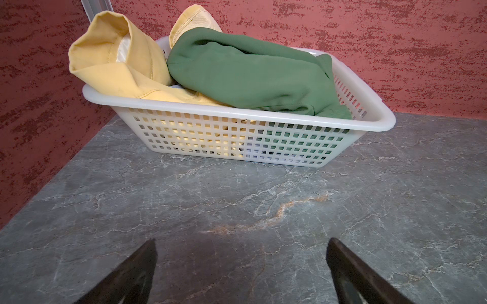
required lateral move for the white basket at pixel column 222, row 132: Left.
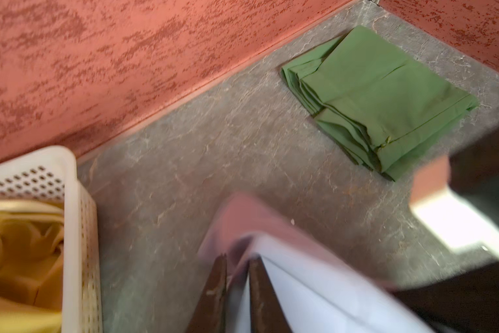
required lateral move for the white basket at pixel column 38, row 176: Left.
